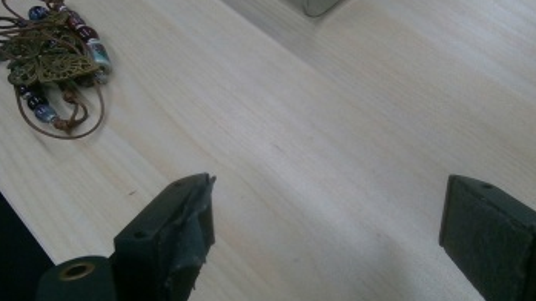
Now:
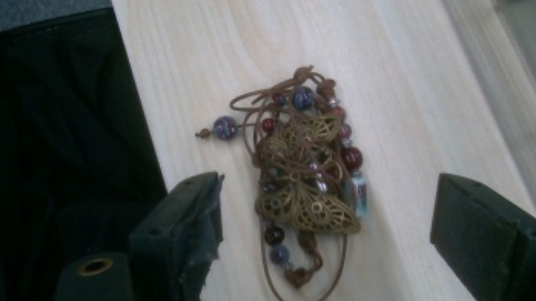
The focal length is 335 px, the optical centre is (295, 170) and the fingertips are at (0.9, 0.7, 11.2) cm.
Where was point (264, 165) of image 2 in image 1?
[11, 55]
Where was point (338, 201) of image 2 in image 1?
[75, 55]
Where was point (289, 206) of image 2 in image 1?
[33, 70]
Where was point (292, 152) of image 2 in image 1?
[29, 38]
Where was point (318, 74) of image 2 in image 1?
out of view
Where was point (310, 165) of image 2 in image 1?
[46, 41]
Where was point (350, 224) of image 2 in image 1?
[90, 66]
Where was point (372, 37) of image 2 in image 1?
out of view
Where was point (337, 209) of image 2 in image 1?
[74, 59]
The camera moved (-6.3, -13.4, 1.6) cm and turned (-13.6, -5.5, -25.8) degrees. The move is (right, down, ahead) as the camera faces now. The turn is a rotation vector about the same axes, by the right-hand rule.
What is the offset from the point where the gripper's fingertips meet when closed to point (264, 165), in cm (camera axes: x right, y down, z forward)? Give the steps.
Same point in image 1: (11, 55)
Lens distortion: small
Corrected for the turn = (11, 55) rotated by (13.6, 5.5, 25.8) degrees = (122, -152)
Parallax in y = -152 - 165 = -317 px
Pixels from centre = -152 - 170 = -322 px
Depth = (focal length * move down - pixels from centre * move ahead) / parallax = (335 * (-13.4) - (-322) * 1.6) / (-317) = (-4489 - (-515.2)) / (-317) = -3973.8 / (-317) = 12.5 cm
Right of the camera = (x - centre x) * depth / focal length = (264 - 295) * 12.5 / 335 = -1.2 cm
Down from the camera = (y - centre y) * depth / focal length = (165 - 170) * 12.5 / 335 = -0.2 cm
From the fingertips = (right, down, depth) - fingertips = (-1.2, -0.2, 12.5) - (0.9, 0.7, 11.2) = (-2.1, -0.9, 1.3) cm
Would the fingertips close on that exact spot? no
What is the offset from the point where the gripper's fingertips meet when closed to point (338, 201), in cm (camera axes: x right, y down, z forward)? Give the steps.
Same point in image 1: (75, 55)
Lens distortion: small
Corrected for the turn = (75, 55) rotated by (13.6, 5.5, 25.8) degrees = (184, -123)
Parallax in y = -123 - 201 = -324 px
Pixels from centre = -123 - 170 = -293 px
Depth = (focal length * move down - pixels from centre * move ahead) / parallax = (335 * (-13.4) - (-293) * 1.6) / (-324) = (-4489 - (-468.8)) / (-324) = -4020.2 / (-324) = 12.4 cm
Right of the camera = (x - centre x) * depth / focal length = (338 - 295) * 12.4 / 335 = 1.6 cm
Down from the camera = (y - centre y) * depth / focal length = (201 - 170) * 12.4 / 335 = 1.1 cm
From the fingertips = (right, down, depth) - fingertips = (1.6, 1.1, 12.4) - (0.9, 0.7, 11.2) = (0.7, 0.4, 1.2) cm
Would the fingertips close on that exact spot? maybe
